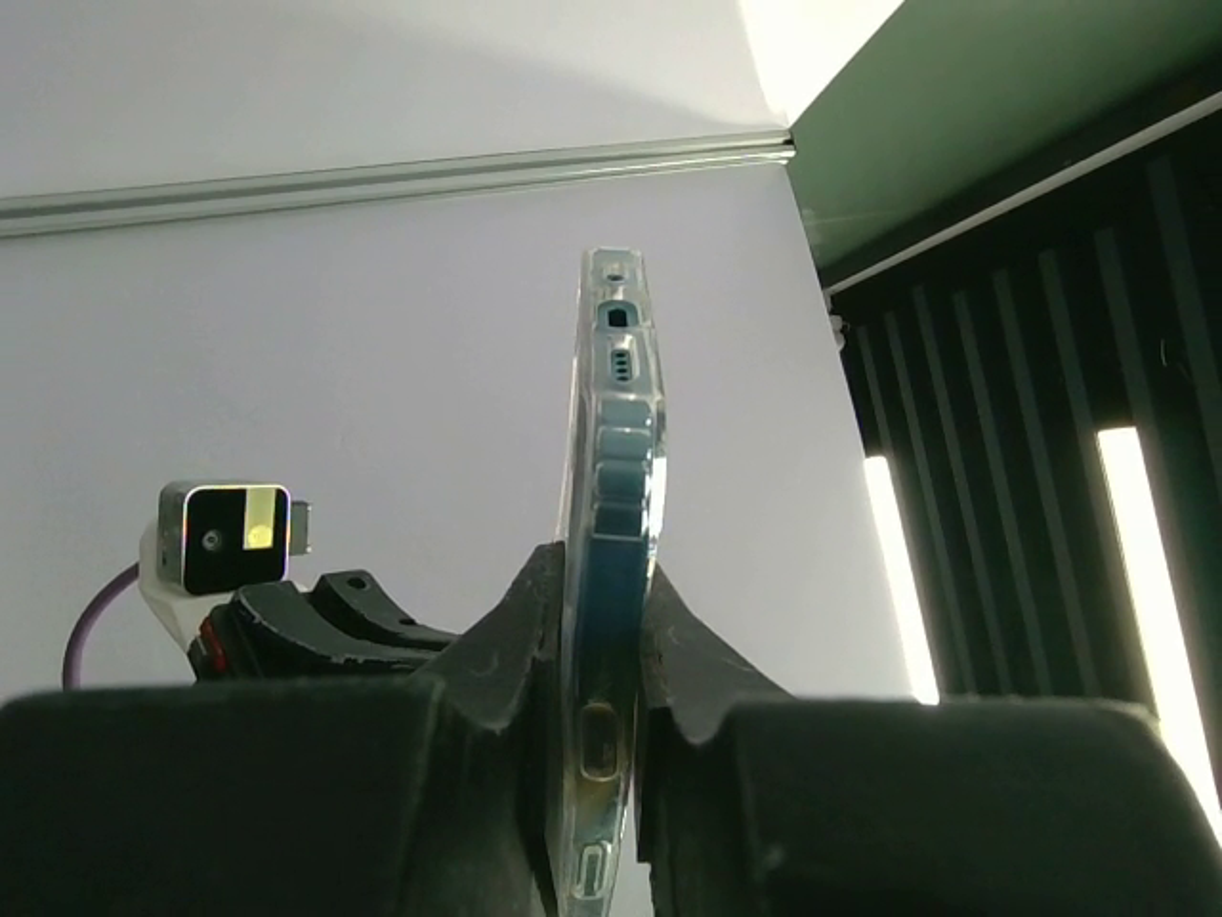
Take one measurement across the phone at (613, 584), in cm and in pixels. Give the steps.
Physical span: about 1.1 cm
Edge pixels: (565, 580), (648, 587)
Span in the image = sqrt((648 - 565)^2 + (587 - 580)^2) = 83 px
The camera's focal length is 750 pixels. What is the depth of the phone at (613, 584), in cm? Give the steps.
Depth = focal length * physical span / span in the image = 750 * 1.1 / 83 = 9.9 cm
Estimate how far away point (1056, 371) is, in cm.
188.7
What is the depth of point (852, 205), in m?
1.85
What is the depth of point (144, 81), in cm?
57.2
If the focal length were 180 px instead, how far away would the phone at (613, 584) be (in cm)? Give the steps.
Depth = focal length * physical span / span in the image = 180 * 1.1 / 83 = 2.4 cm
